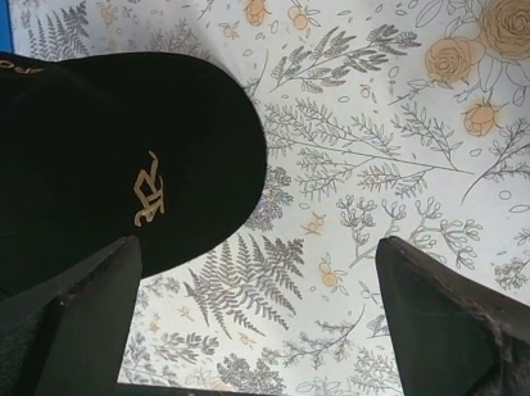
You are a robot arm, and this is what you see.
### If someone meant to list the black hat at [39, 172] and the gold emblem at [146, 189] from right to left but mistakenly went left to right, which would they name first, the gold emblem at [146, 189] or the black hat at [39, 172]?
the black hat

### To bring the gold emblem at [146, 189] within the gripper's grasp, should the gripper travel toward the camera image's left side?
yes

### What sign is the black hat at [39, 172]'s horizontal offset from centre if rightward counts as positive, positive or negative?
negative

